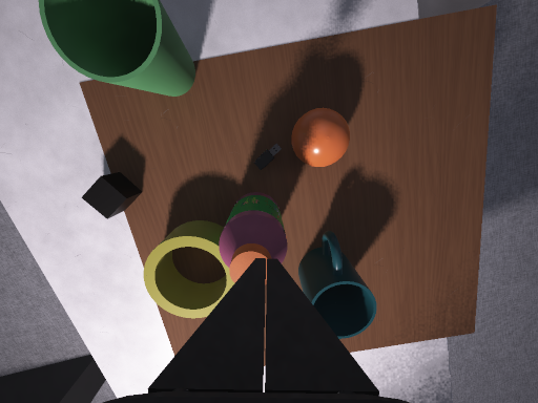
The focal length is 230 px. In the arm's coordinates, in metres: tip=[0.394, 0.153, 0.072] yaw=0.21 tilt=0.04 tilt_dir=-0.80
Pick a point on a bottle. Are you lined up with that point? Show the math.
Bottle: pixel (252, 233)
Where the gripper would land: (266, 245)
Error right in the picture ~ -0.010 m
Error up in the picture ~ 0.007 m
Picture right, in the arm's axes = (cos(yaw), sin(yaw)) = (cos(0.21), sin(0.21)) = (0.978, 0.208)
Picture up, in the arm's axes = (-sin(yaw), cos(yaw)) = (-0.208, 0.978)
Move = error right * picture right + error up * picture up = -0.010 * (0.978, 0.208) + 0.007 * (-0.208, 0.978) = (-0.011, 0.005) m
Goal = tip + move = (0.394, 0.153) + (-0.011, 0.005) = (0.383, 0.158) m
Length of the move = sqrt((-0.011)**2 + 0.005**2) = 0.012 m
Lined up (within 0.02 m)? 0.012 < 0.02, so yes
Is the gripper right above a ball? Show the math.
Ball: pixel (321, 138)
Where the gripper would land: (266, 245)
Error right in the picture ~ 0.048 m
Error up in the picture ~ 0.080 m
Picture right, in the arm's axes = (cos(yaw), sin(yaw)) = (cos(0.21), sin(0.21)) = (0.978, 0.208)
Picture up, in the arm's axes = (-sin(yaw), cos(yaw)) = (-0.208, 0.978)
Move = error right * picture right + error up * picture up = 0.048 * (0.978, 0.208) + 0.080 * (-0.208, 0.978) = (0.030, 0.088) m
Goal = tip + move = (0.394, 0.153) + (0.030, 0.088) = (0.424, 0.241) m
Length of the move = sqrt(0.030**2 + 0.088**2) = 0.093 m
Lined up (within 0.02 m)? 0.093 >= 0.02, so no
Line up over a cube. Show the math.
Cube: pixel (111, 194)
Where the gripper would land: (266, 245)
Error right in the picture ~ -0.157 m
Error up in the picture ~ 0.020 m
Picture right, in the arm's axes = (cos(yaw), sin(yaw)) = (cos(0.21), sin(0.21)) = (0.978, 0.208)
Picture up, in the arm's axes = (-sin(yaw), cos(yaw)) = (-0.208, 0.978)
Move = error right * picture right + error up * picture up = -0.157 * (0.978, 0.208) + 0.020 * (-0.208, 0.978) = (-0.158, -0.013) m
Goal = tip + move = (0.394, 0.153) + (-0.158, -0.013) = (0.236, 0.140) m
Length of the move = sqrt((-0.158)**2 + (-0.013)**2) = 0.159 m
Lined up already (within 0.02 m)? 0.159 >= 0.02, so no
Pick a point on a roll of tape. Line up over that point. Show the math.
Roll of tape: pixel (177, 285)
Where the gripper would land: (266, 245)
Error right in the picture ~ -0.104 m
Error up in the picture ~ -0.095 m
Picture right, in the arm's axes = (cos(yaw), sin(yaw)) = (cos(0.21), sin(0.21)) = (0.978, 0.208)
Picture up, in the arm's axes = (-sin(yaw), cos(yaw)) = (-0.208, 0.978)
Move = error right * picture right + error up * picture up = -0.104 * (0.978, 0.208) + (-0.095) * (-0.208, 0.978) = (-0.082, -0.115) m
Goal = tip + move = (0.394, 0.153) + (-0.082, -0.115) = (0.312, 0.038) m
Length of the move = sqrt((-0.082)**2 + (-0.115)**2) = 0.141 m
Lined up already (within 0.02 m)? 0.141 >= 0.02, so no
